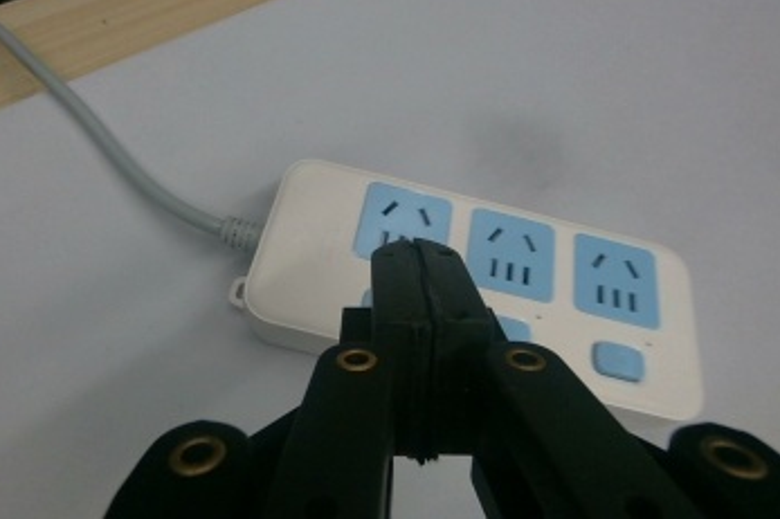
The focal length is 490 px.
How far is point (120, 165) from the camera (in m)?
0.212
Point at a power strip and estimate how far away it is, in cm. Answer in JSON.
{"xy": [583, 288], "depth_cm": 18.4}
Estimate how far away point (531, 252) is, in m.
0.188
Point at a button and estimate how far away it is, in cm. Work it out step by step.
Location: (617, 358)
Opposite edges: (594, 355), (644, 367)
Span in pixels = sqrt((644 - 594)^2 + (367 - 355)^2) = 51 px
Real span ≈ 1.9 cm
Distance = focal length * real span / span in pixels = 490 * 1.9 / 51 = 18.3 cm
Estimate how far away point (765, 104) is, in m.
0.288
